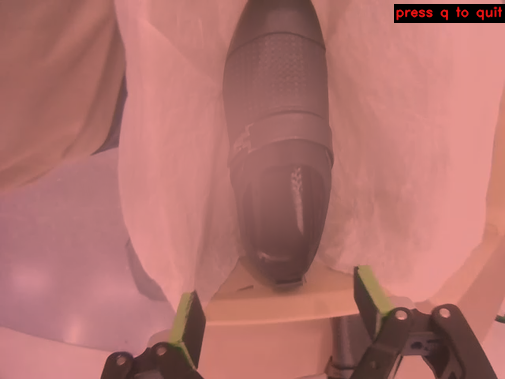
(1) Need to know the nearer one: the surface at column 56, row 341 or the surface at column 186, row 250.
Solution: The surface at column 186, row 250
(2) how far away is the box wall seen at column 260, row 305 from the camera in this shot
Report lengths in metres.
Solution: 0.227 metres
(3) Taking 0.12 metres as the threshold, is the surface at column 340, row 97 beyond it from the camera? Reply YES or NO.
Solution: YES
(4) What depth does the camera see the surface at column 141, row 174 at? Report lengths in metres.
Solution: 0.196 metres
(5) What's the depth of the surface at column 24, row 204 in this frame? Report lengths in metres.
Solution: 1.233 metres
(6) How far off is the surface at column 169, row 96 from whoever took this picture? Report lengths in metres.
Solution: 0.175 metres
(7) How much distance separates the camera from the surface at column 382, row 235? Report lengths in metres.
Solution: 0.226 metres
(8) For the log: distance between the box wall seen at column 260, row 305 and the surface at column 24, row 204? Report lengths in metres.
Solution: 1.632 metres
